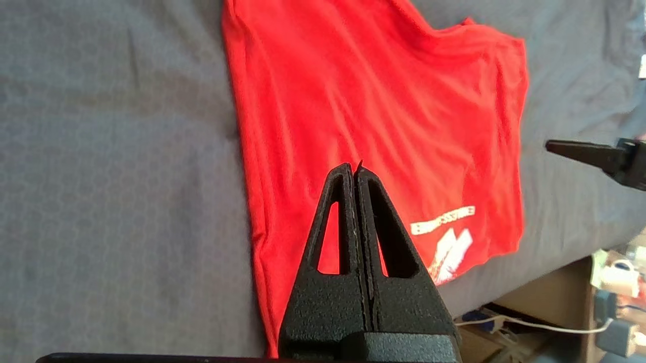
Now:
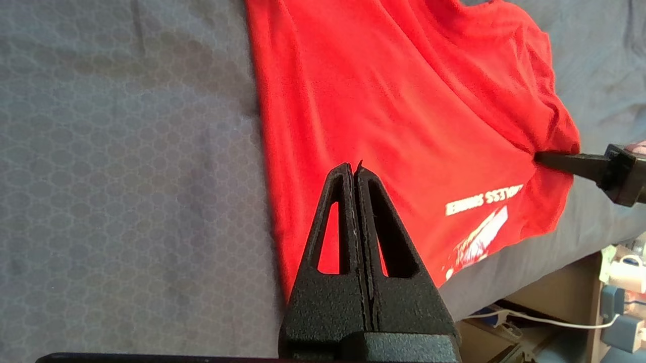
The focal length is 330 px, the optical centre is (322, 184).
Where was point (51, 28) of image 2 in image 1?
[61, 72]
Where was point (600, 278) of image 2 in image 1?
[592, 283]
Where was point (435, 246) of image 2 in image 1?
hidden
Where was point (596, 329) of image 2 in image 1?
[590, 334]
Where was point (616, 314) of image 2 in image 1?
[610, 319]
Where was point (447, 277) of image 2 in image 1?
hidden
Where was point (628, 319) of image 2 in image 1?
[622, 324]
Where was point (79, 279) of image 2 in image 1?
[83, 283]
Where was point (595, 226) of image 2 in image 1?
[580, 231]
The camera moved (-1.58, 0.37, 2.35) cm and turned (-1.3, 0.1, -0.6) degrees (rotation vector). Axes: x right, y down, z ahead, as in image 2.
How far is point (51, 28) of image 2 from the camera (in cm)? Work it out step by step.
In image 1: (61, 72)
Lens distortion: small
With the camera's turn undone = (61, 72) rotated by (1.3, -0.1, 0.6) degrees = (59, 61)
Parallax in y = 61 - 28 = 33 px
Pixels from centre = 61 - 184 = -123 px
Depth = (focal length × move down - pixels from centre × move ahead) / parallax = (330 × 0.37 - (-123) × 2.35) / 33 = (122.1 - (-289.05)) / 33 = 411.15 / 33 = 12.5 cm
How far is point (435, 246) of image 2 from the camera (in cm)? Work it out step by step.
In image 1: hidden, so can't triangulate
Depth by eye ≈ 27.6 cm
